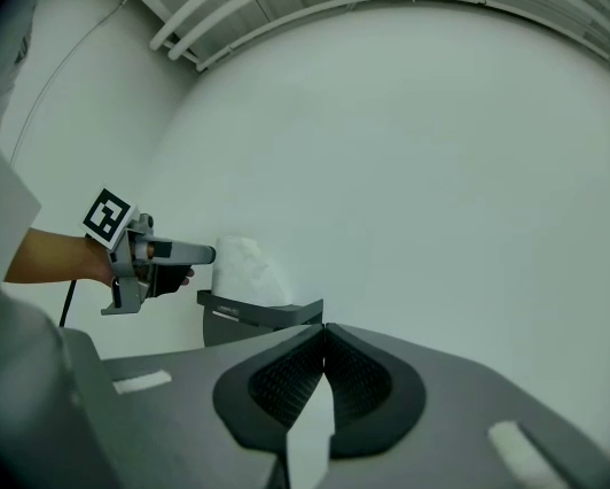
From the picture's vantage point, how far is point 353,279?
0.947ft

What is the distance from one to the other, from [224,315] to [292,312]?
122 millimetres

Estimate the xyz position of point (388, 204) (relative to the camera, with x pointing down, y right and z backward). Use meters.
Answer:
(-0.070, 0.145, -0.278)

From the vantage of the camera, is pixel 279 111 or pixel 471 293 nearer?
pixel 471 293

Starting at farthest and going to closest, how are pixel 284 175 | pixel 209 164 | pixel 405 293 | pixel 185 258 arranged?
pixel 209 164
pixel 284 175
pixel 405 293
pixel 185 258

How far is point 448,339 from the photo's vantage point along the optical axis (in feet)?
0.712

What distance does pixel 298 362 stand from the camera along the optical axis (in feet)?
0.254

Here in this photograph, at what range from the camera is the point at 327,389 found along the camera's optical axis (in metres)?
0.269

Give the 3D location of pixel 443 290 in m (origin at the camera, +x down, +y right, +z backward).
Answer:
(0.080, 0.230, -0.232)

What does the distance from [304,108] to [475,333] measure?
614 millimetres

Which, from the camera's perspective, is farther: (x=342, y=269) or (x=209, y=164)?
(x=209, y=164)

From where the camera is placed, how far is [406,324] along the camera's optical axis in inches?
9.79

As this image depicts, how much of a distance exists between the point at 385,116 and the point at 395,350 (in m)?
0.408

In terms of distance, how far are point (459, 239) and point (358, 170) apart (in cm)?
22.2

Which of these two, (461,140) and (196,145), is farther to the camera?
(196,145)

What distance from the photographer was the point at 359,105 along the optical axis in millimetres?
312

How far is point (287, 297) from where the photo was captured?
32.7cm

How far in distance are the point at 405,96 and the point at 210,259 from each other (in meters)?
0.499

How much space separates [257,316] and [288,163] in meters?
0.305

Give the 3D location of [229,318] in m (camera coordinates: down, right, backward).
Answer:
(0.112, -0.116, -0.248)

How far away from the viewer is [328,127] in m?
0.334

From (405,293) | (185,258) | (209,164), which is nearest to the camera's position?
(185,258)

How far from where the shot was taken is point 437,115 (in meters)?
0.252
